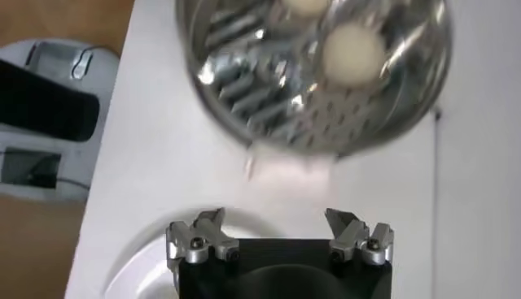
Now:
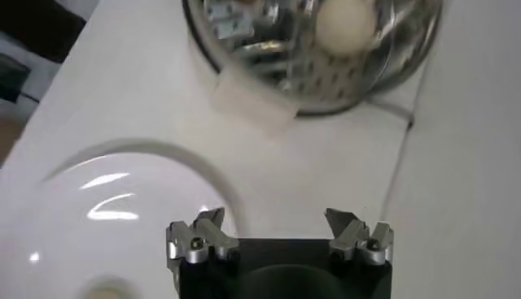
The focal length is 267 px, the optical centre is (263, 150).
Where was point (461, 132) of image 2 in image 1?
[494, 107]
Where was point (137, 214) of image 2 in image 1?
hidden
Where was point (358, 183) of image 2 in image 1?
[402, 191]
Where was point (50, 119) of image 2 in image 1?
[99, 215]
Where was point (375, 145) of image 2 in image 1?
[409, 149]
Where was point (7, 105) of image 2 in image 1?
[49, 192]
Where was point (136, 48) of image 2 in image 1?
[156, 125]
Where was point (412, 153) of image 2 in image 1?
[448, 145]
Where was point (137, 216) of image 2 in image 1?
hidden
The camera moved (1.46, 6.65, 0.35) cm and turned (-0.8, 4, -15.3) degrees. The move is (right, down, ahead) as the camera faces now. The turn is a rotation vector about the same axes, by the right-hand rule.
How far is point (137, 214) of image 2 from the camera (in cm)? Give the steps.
Match in image 1: hidden, so can't triangulate
Estimated depth ≈ 40.0 cm
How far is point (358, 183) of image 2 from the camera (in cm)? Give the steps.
Match in image 1: (402, 191)
Lens distortion: small
With the camera's turn undone = (402, 191) rotated by (0.8, -4, 15.3) degrees = (364, 218)
Shift in y = 218 − 183 = 35 px
Pixels from centre = 218 − 150 = 68 px
Depth = (focal length × move down − pixels from centre × move ahead) / shift = (267 × 6.65 − 68 × 0.35) / 35 = (1775.55 − 23.8) / 35 = 1751.75 / 35 = 50.0 cm
